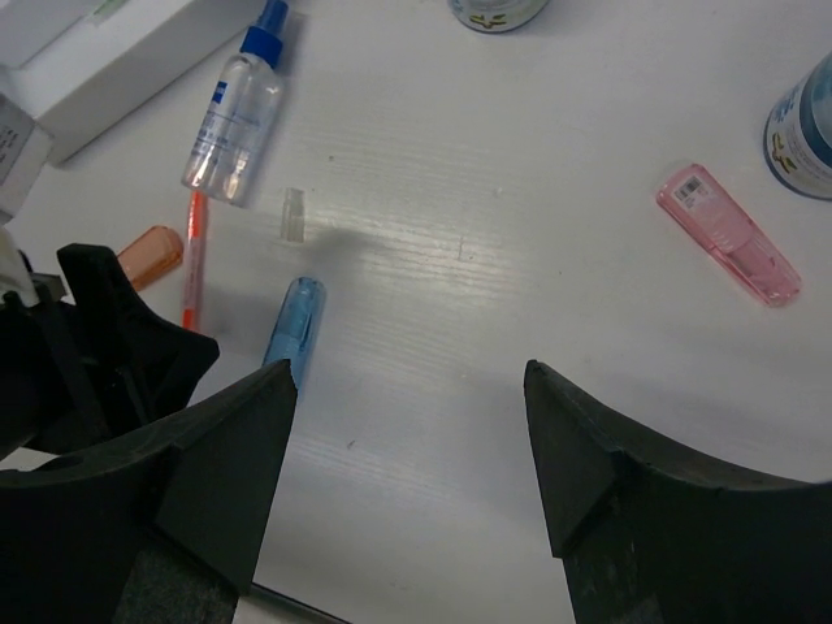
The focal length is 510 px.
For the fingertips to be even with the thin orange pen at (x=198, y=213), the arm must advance 184 millimeters.
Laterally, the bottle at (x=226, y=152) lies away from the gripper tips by 120 millimeters left.
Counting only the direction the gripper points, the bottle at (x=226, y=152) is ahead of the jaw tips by 195 millimeters.
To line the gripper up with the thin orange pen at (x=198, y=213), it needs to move 148 millimeters left.
